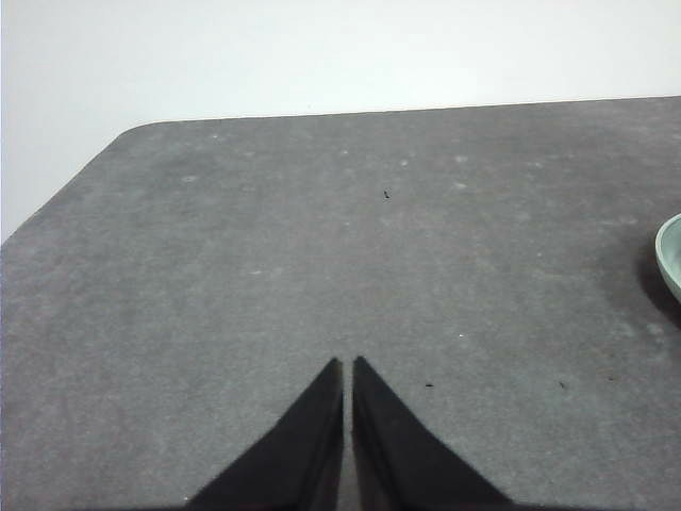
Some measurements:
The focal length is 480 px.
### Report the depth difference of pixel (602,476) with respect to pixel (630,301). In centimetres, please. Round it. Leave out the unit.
-10

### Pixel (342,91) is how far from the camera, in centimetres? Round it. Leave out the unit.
67

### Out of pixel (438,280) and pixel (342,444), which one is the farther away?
pixel (438,280)

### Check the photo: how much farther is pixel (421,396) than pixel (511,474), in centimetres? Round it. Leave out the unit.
4

